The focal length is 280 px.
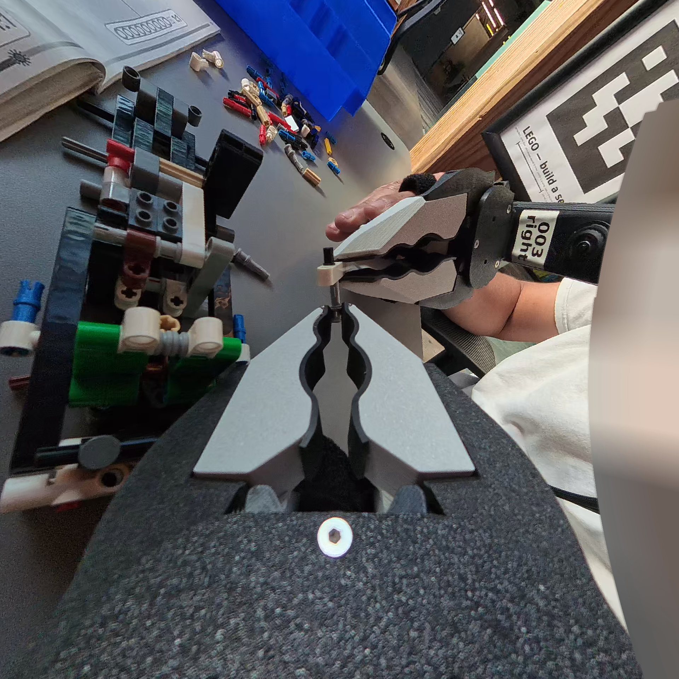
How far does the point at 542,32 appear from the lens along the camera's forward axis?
1.833 ft

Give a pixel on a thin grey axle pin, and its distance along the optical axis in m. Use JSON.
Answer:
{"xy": [333, 294], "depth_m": 0.141}

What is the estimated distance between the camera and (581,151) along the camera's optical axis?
0.470m

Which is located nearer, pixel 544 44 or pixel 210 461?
pixel 210 461

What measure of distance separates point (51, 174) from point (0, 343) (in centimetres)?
10.2

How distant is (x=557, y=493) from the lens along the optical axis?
0.824ft

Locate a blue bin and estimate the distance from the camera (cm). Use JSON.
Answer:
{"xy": [323, 47], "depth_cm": 30.2}

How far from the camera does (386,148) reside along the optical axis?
47.2cm

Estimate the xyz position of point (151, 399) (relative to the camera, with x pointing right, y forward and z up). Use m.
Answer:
(-0.063, 0.096, -0.020)

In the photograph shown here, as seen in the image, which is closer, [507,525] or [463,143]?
[507,525]

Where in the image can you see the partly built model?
(147, 275)

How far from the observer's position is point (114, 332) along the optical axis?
0.070m

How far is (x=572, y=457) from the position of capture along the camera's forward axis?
0.259m

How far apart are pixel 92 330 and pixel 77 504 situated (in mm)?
66

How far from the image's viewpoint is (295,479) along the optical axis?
71 mm

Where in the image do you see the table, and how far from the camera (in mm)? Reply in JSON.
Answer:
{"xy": [294, 220], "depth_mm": 232}

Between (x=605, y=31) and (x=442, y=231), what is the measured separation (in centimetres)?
55.9

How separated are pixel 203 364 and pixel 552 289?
465mm

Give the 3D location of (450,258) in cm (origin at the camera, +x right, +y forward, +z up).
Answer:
(7.4, 19.1, 5.4)

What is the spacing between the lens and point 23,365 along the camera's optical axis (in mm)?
98

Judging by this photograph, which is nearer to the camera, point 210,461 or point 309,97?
point 210,461

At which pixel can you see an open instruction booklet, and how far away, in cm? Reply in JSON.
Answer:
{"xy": [73, 40], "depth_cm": 14.3}
